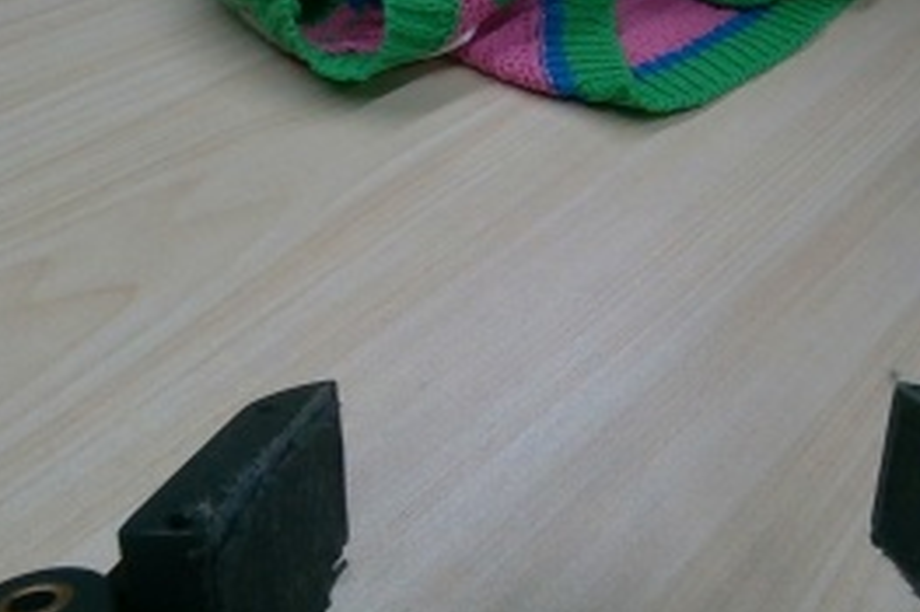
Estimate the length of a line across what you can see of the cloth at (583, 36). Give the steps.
Actual span ≈ 16.6 cm
Edges: (267, 36), (813, 36)
Apparent span = 813 − 267 = 546 px
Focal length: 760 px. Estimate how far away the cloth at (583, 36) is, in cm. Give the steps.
Depth = focal length × actual span / apparent span = 760 × 16.6 / 546 = 23.1 cm
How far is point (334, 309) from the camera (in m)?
0.17
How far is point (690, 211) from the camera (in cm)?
19.6
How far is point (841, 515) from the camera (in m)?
0.15
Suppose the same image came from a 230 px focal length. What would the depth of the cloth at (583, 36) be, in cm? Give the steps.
Depth = focal length × actual span / apparent span = 230 × 16.6 / 546 = 7.0 cm
